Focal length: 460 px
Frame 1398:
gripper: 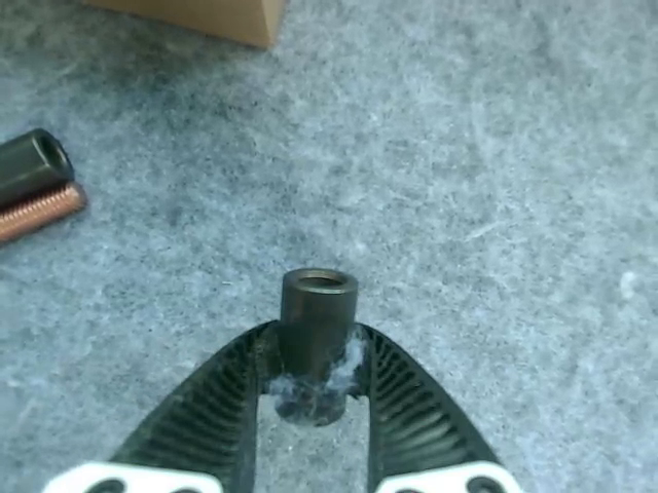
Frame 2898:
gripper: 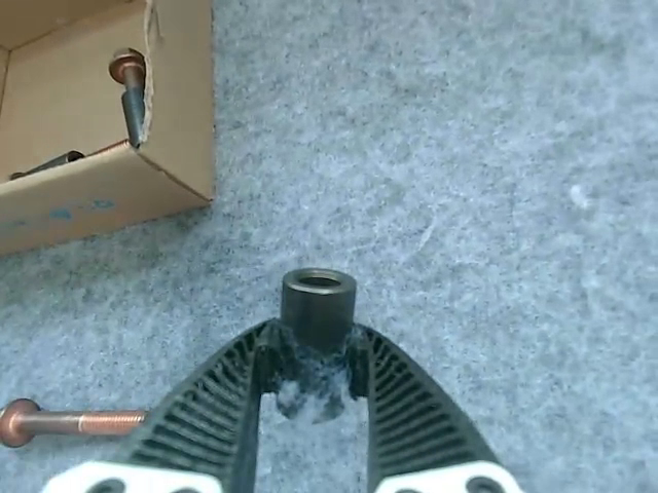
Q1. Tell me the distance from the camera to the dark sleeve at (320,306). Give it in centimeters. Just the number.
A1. 10.7

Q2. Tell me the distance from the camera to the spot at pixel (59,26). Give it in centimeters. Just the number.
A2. 27.8

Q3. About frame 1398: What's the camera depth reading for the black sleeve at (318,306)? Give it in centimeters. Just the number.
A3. 10.6

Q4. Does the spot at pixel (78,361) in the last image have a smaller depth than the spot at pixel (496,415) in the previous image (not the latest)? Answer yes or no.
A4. no

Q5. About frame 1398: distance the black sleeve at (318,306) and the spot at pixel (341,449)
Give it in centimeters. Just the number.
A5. 6.8

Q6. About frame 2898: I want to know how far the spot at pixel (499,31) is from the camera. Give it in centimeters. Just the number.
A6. 18.8

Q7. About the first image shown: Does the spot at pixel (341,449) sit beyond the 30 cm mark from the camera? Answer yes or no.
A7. no

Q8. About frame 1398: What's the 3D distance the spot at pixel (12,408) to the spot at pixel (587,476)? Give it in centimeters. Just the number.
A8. 18.7

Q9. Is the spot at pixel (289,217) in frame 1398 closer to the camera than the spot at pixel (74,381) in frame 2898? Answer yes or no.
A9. yes

